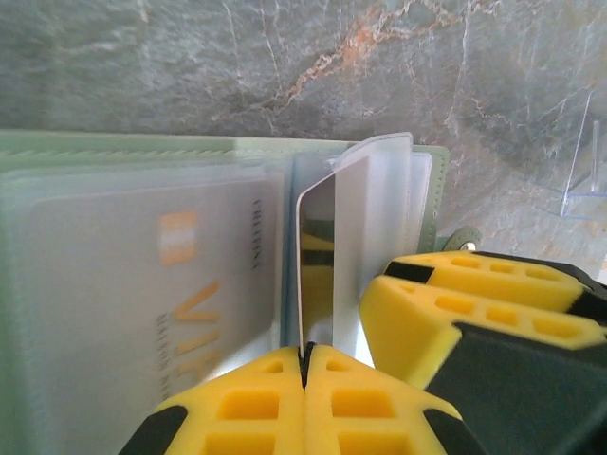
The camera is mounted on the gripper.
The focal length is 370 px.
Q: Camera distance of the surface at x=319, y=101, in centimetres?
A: 10.8 cm.
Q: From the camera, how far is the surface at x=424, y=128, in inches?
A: 5.7 in.
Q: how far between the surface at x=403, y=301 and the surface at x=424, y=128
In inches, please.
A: 2.9 in.
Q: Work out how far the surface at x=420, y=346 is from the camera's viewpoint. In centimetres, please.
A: 10.0 cm.
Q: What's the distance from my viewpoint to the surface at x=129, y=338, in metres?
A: 0.082 m.
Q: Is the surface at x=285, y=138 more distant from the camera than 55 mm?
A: Yes.
